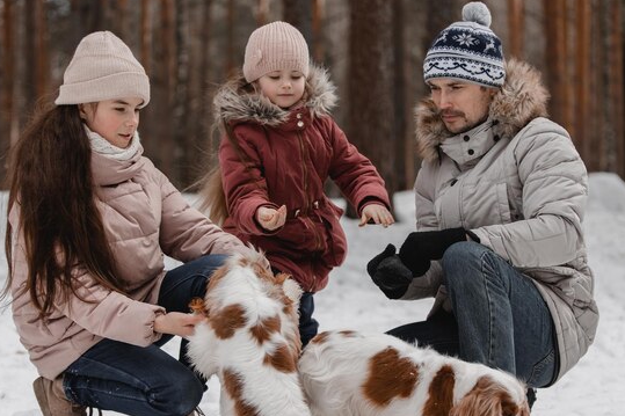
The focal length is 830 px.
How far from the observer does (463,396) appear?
9.03 ft

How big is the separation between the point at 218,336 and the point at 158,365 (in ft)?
1.62

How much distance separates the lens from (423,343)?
359cm

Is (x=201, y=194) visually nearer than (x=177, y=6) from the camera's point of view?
Yes

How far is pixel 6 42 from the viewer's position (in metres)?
18.1

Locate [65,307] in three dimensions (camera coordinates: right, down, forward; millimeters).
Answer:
(-940, 380, 3191)

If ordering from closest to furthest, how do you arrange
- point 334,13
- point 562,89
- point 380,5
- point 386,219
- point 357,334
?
point 357,334
point 386,219
point 380,5
point 562,89
point 334,13

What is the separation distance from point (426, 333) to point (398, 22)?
13768 mm

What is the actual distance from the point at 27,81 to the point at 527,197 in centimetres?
1406

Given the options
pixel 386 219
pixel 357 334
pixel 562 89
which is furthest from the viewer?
pixel 562 89

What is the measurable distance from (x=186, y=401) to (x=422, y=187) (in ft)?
4.96

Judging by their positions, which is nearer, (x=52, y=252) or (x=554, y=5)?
(x=52, y=252)

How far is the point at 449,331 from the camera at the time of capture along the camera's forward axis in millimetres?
3637

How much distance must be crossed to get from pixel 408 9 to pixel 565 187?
20892 millimetres

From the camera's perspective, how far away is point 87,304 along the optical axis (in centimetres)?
315

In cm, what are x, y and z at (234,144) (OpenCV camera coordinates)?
(-36, -30, 388)

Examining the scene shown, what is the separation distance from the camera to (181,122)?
1590 centimetres

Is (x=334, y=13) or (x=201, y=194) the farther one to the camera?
(x=334, y=13)

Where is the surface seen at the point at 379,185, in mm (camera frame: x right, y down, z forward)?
(321, -105, 3965)

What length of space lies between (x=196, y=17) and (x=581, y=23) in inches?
599

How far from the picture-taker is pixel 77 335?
10.9ft

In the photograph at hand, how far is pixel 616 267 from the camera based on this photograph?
8806 millimetres

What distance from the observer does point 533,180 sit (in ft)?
11.3
